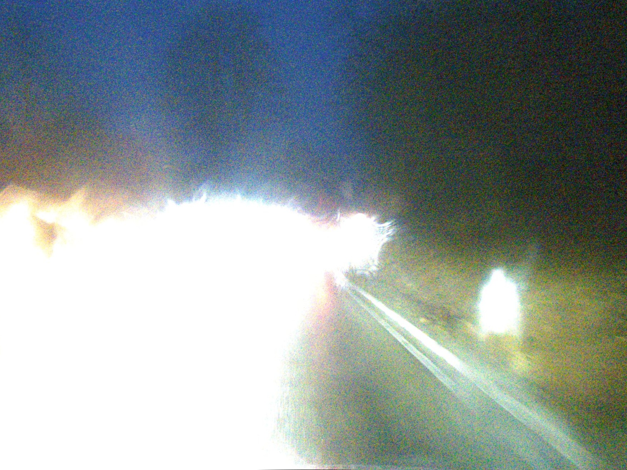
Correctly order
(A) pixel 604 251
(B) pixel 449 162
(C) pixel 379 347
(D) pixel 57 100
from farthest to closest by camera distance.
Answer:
1. (D) pixel 57 100
2. (B) pixel 449 162
3. (A) pixel 604 251
4. (C) pixel 379 347

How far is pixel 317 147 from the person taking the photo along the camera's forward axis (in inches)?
1302

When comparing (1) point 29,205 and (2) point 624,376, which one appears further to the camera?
(1) point 29,205

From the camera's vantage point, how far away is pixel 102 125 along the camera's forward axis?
119 ft

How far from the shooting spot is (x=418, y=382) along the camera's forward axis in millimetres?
6939

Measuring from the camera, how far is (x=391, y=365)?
7.76 metres

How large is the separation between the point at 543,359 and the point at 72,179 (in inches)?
1405

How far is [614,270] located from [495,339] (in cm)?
307

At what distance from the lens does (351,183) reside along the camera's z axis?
3323cm

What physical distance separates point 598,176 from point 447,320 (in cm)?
570

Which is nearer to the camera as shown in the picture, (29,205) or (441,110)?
(441,110)

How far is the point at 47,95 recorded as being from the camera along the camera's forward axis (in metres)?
35.6

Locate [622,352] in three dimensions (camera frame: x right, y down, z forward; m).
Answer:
(3.38, 1.23, 6.96)

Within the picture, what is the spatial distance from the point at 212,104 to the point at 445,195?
44963mm

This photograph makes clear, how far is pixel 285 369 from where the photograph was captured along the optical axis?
7.31m

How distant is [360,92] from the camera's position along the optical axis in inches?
971

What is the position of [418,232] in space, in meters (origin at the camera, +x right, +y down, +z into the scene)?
(5.16, -0.13, 31.20)

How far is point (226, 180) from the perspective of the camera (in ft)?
229

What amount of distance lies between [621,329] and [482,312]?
1.65 meters

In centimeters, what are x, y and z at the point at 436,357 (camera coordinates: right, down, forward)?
(162, 154, 838)

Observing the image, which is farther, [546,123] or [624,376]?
[546,123]

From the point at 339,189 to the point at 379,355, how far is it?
83.3 ft

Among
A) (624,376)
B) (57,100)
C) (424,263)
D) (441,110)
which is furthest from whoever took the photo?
(57,100)
